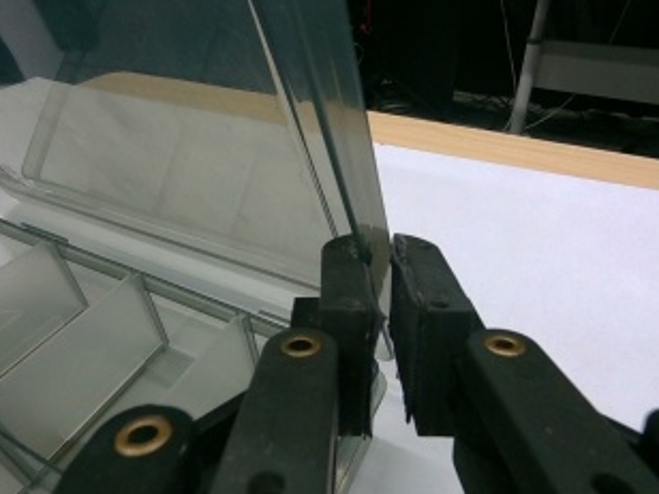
The camera sees the lid at 206,150 at a depth of 4.4 inches.
The camera sees pixel 272,274 at a depth of 6.9 inches.
The depth of pixel 16,45 is 4.2 inches.
